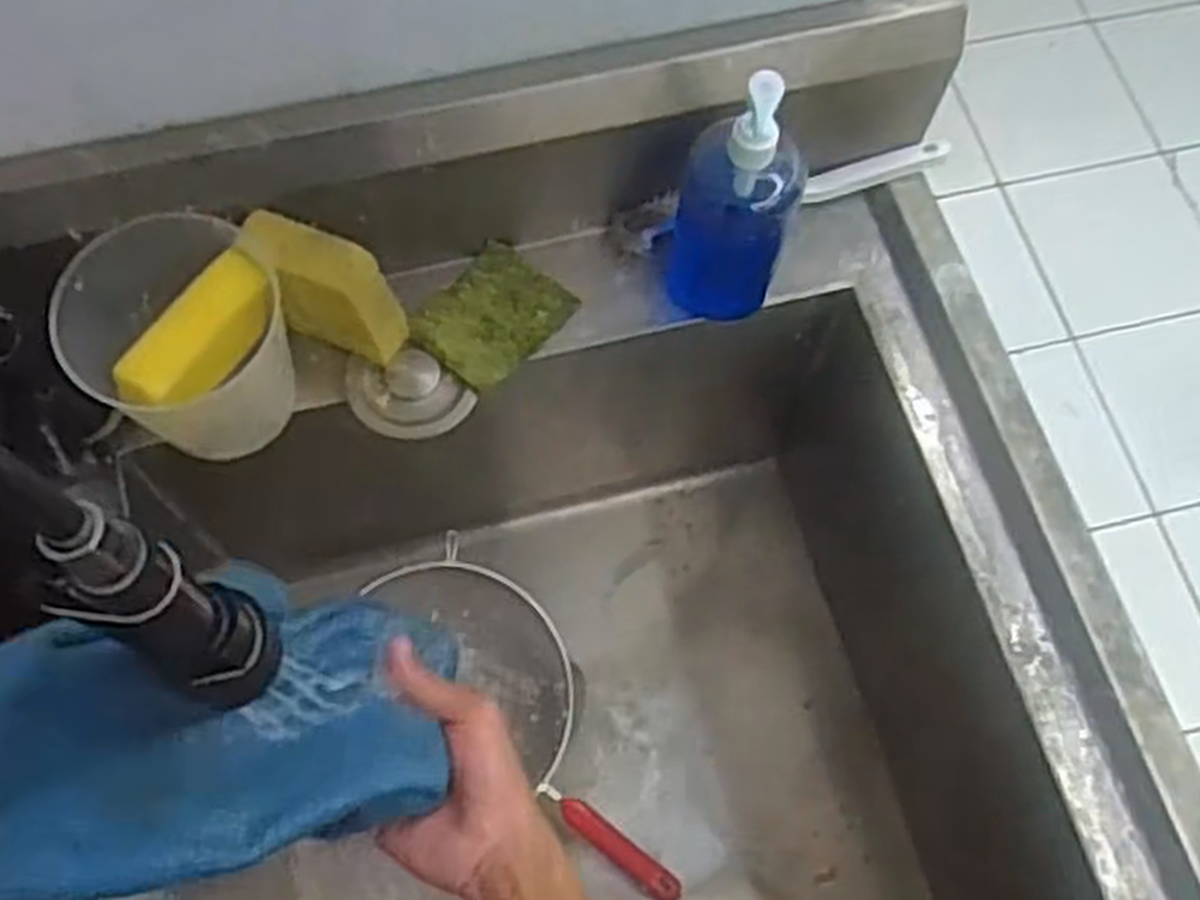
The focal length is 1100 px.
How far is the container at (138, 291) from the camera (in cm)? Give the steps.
Endpoints: (193, 212), (194, 457)
True size: about 14.7 cm
Size in pixels = sqrt((194 - 193)^2 + (457 - 212)^2) = 245 px
Depth = focal length * true size / size in pixels = 1100 * 14.7 / 245 = 66.0 cm
